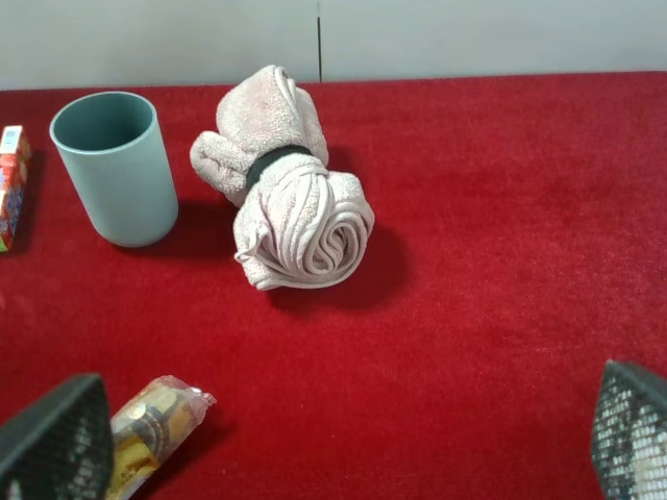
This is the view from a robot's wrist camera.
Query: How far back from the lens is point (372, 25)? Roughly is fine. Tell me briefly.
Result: Close to 64 cm.
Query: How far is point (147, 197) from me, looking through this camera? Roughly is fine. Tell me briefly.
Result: It's about 47 cm away.
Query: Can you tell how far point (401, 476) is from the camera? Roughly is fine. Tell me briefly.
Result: 39 cm, roughly.
